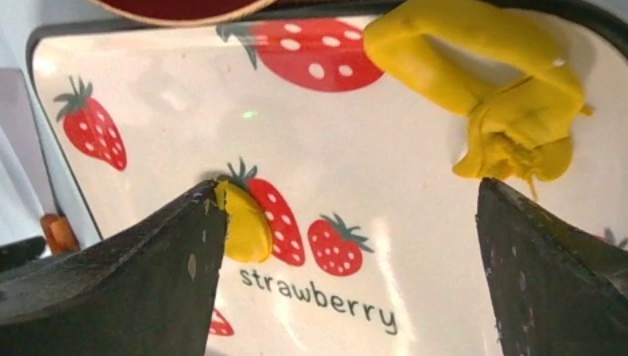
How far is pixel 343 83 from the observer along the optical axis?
0.229 meters

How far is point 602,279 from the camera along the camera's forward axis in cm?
8.2

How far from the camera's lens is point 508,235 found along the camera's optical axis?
117mm

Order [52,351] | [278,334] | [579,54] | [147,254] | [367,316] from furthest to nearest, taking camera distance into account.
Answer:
[278,334] > [367,316] > [579,54] > [147,254] > [52,351]

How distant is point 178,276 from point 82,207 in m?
0.374

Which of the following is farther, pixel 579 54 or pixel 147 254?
pixel 579 54

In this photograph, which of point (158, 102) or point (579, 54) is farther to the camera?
point (158, 102)

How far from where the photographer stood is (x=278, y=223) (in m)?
0.305

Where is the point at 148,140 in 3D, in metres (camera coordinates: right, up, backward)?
(-0.096, 0.022, -0.342)

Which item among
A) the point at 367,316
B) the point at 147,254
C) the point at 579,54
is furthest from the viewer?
the point at 367,316

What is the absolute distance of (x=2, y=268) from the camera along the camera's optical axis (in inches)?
19.20

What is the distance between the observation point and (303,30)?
0.218 metres

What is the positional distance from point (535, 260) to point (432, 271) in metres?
0.155

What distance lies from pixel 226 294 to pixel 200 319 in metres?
0.254

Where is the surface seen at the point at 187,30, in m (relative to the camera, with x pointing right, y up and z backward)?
(-0.059, 0.070, -0.270)

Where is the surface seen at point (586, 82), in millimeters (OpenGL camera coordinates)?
(81, 28, -163)

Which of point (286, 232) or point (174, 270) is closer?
point (174, 270)

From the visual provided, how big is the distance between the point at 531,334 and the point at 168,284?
6.6cm

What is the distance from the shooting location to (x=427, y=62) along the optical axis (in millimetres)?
178

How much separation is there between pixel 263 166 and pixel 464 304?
11.5 centimetres

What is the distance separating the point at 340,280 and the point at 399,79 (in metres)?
0.136

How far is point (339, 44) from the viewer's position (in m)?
0.218

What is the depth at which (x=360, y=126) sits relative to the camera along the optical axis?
23.5 cm
